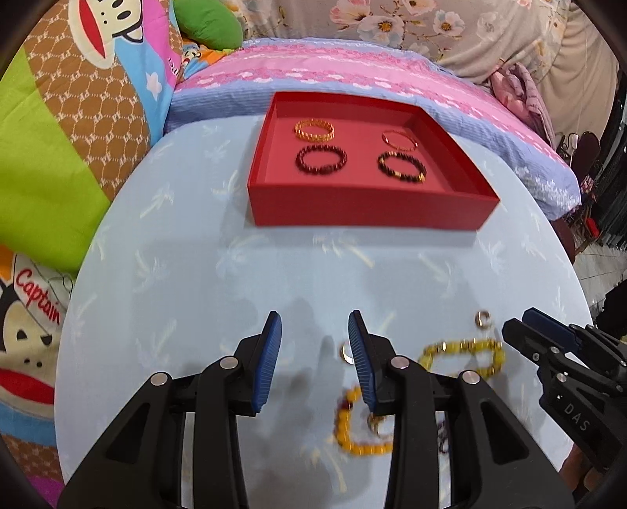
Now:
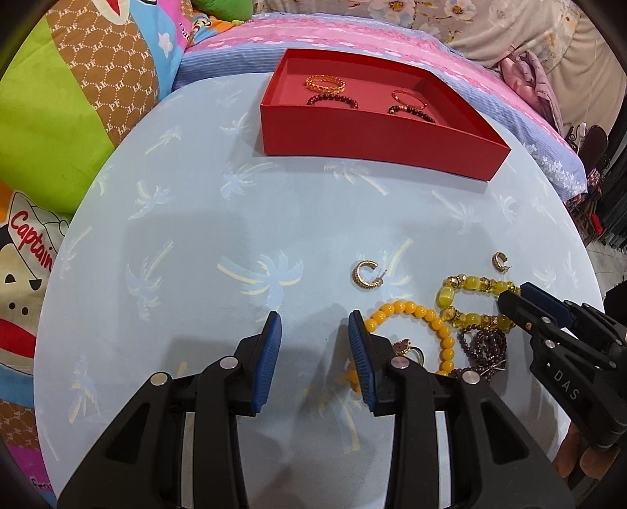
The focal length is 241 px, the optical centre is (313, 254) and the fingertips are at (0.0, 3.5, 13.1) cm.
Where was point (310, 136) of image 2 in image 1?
[299, 212]
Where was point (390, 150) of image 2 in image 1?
[378, 216]
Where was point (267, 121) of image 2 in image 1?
[255, 199]
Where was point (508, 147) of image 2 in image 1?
[498, 198]
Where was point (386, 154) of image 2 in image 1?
[374, 219]
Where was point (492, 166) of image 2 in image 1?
[482, 216]
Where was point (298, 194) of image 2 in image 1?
[288, 273]
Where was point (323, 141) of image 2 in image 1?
[312, 215]
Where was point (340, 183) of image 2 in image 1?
[328, 258]
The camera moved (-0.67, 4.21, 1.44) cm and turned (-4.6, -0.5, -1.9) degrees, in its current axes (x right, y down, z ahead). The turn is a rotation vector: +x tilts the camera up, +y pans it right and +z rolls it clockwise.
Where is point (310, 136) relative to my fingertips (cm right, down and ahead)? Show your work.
In image 1: (299, 212)
Lens distortion: too large to triangulate
Depth ~ 17.6 cm
Right of the camera ~ -0.2 cm
Down from the camera ~ -9.4 cm
From the fingertips = (right, down, depth) - fingertips = (-0.2, -9.4, 17.6) - (0.0, 3.5, 13.1) = (-0.2, -12.9, 4.5) cm
Between the fingers? no
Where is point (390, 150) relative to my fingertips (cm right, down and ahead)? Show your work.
In image 1: (378, 216)
Lens distortion: too large to triangulate
Depth ~ 18.5 cm
Right of the camera ~ 6.6 cm
Down from the camera ~ -8.9 cm
From the fingertips = (right, down, depth) - fingertips = (6.6, -8.9, 18.5) - (0.0, 3.5, 13.1) = (6.6, -12.4, 5.4) cm
Between the fingers? no
